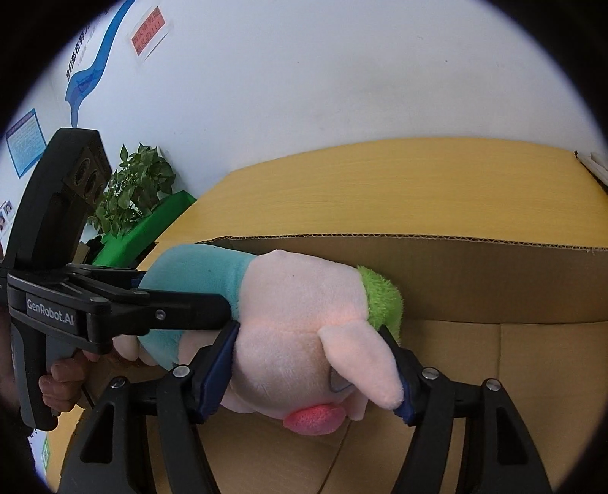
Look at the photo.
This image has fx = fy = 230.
Give the pixel coordinates of the green box.
Answer:
[152, 224]
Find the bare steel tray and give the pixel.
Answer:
There isn't a bare steel tray in this view.
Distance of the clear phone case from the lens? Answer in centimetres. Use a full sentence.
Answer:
I can't find the clear phone case in this picture.
